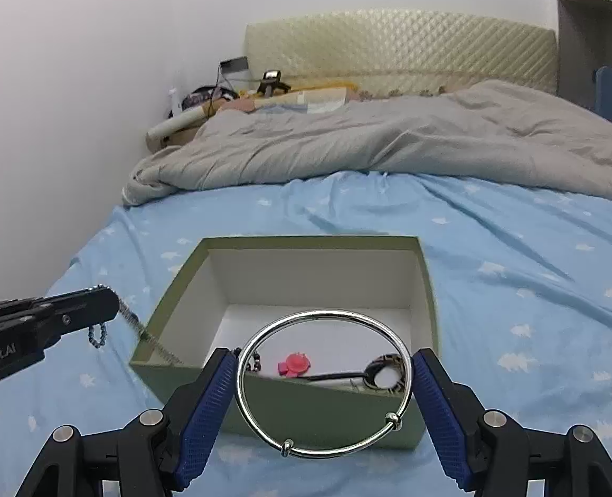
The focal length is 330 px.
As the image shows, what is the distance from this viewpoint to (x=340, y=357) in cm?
32.9

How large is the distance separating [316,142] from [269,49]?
116.6 cm

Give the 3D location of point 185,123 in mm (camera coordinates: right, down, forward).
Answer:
(-598, -621, 1449)

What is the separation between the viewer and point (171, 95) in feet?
4.74

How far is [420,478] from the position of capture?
207 millimetres

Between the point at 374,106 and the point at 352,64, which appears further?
the point at 352,64

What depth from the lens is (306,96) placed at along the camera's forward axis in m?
1.35

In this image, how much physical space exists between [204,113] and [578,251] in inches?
62.52

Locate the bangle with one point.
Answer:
(324, 384)

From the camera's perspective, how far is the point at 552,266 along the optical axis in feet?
1.23

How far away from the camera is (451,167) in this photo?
2.062ft

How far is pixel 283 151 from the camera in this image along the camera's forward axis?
0.71 m

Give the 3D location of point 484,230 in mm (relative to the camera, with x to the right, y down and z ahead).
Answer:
(295, -33, 480)

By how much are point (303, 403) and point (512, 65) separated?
6.086 ft

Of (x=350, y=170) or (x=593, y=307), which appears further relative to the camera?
(x=350, y=170)

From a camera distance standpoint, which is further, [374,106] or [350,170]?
[374,106]

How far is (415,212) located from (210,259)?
0.36 metres

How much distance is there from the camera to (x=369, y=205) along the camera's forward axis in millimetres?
578
